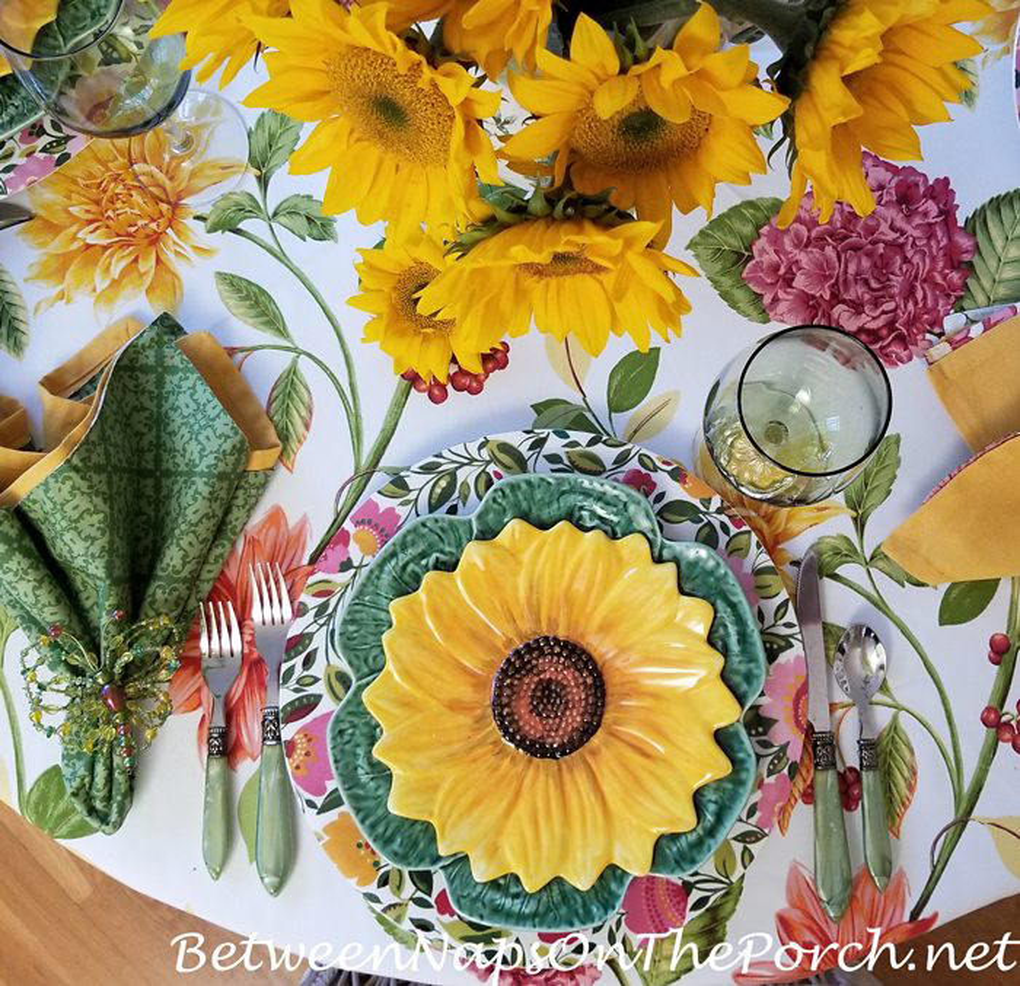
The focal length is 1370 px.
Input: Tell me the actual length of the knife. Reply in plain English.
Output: Maybe 219 mm.
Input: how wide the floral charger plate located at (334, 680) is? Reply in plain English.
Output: I'd say 310 mm.
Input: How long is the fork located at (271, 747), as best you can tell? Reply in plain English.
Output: 197 mm.
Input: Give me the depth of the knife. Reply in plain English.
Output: Estimated at 823 mm.
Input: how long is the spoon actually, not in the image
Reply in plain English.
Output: Maybe 163 mm.
